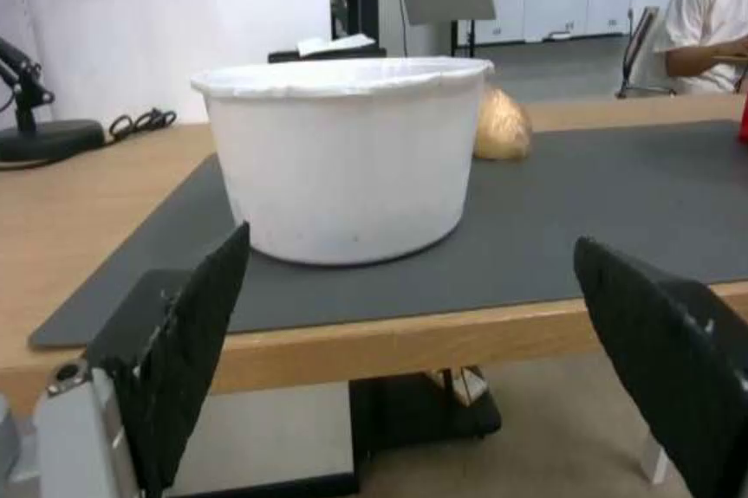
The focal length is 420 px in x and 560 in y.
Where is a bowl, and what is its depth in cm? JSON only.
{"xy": [343, 158], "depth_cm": 25.5}
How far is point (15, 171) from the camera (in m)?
0.55
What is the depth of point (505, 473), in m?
1.16
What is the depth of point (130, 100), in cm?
80.3
